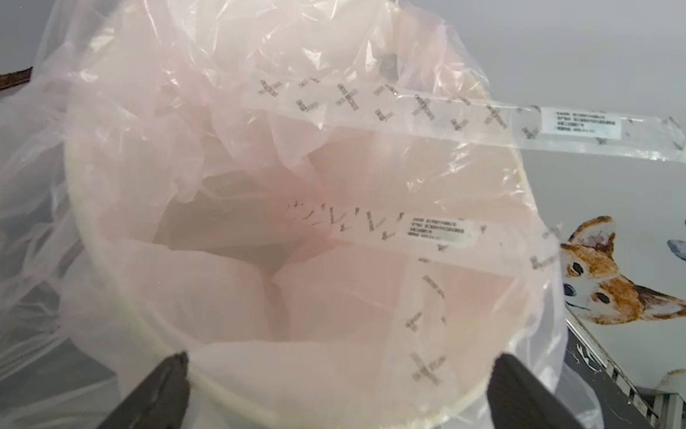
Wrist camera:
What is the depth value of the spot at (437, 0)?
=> 47.6 cm
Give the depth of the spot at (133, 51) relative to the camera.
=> 13.5 cm
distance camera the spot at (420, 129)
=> 18.1 cm
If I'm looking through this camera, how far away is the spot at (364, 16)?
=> 19.0 cm
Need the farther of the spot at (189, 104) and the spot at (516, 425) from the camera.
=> the spot at (189, 104)
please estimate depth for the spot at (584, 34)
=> 39.4 cm
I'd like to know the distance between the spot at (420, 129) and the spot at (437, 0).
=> 37.9 cm
